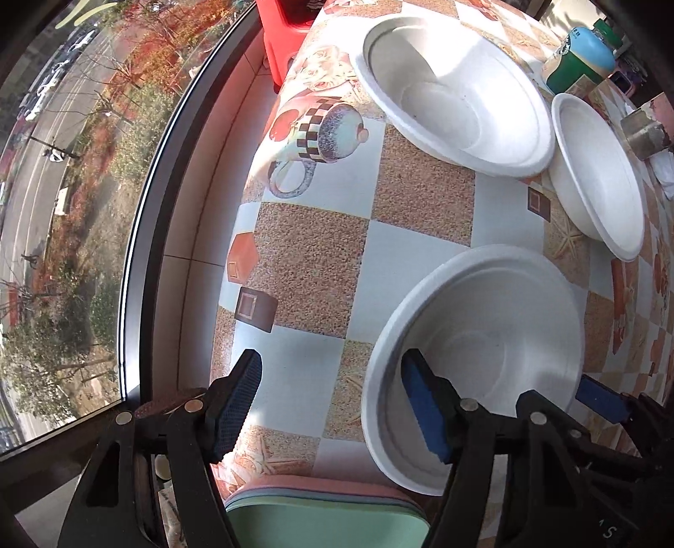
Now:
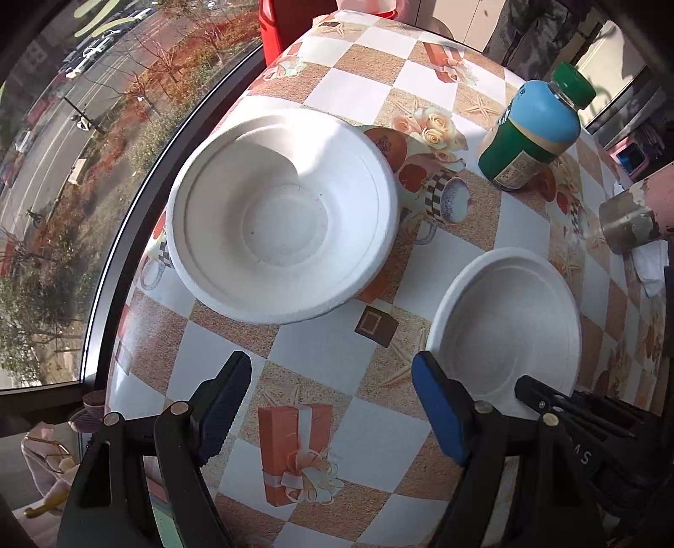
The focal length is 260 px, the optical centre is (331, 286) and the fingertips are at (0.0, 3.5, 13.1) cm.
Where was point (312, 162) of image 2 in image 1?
[456, 65]
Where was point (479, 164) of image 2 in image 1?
[547, 83]
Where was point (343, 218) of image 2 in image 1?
[494, 119]
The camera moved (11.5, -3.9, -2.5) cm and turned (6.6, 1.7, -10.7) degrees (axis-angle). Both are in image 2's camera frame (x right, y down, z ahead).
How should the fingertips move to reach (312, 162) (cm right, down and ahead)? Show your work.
Match in image 1: (456, 65)
Lens distortion: too large to triangulate
Estimated depth ≈ 15.6 cm
Right of the camera ≈ -1.3 cm
Down from the camera ≈ -8.1 cm
From the fingertips = (right, down, depth) − fingertips = (-1.3, -8.1, 15.6) − (0.0, 3.5, 13.1) = (-1.3, -11.6, 2.5) cm
Between the fingers? no
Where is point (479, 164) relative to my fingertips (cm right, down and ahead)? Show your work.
Match in image 1: (547, 83)
Lens distortion: too large to triangulate
Estimated depth ≈ 17.0 cm
Right of the camera ≈ 12.0 cm
Down from the camera ≈ -9.9 cm
From the fingertips = (right, down, depth) − fingertips = (12.0, -9.9, 17.0) − (0.0, 3.5, 13.1) = (12.0, -13.4, 3.9) cm
Between the fingers? no
